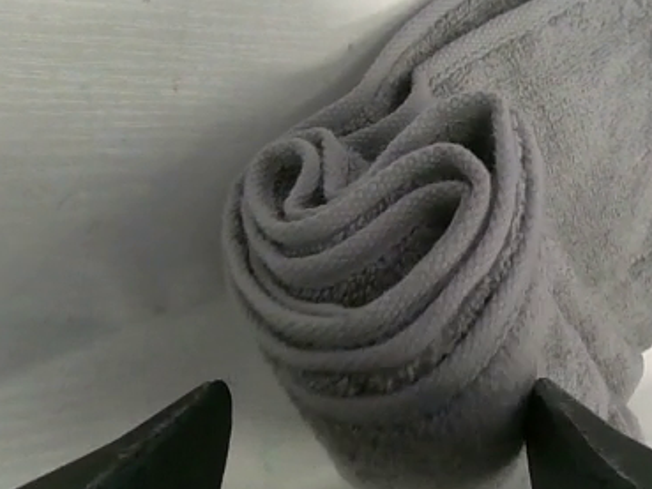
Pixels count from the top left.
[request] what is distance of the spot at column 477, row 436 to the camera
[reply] Around 5.4 in.
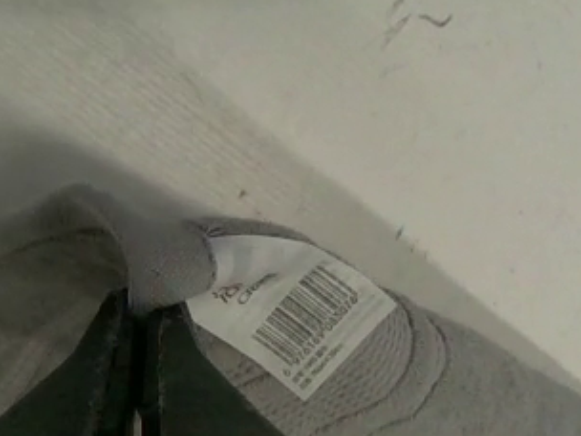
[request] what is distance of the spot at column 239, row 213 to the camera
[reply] Around 11.5 in.
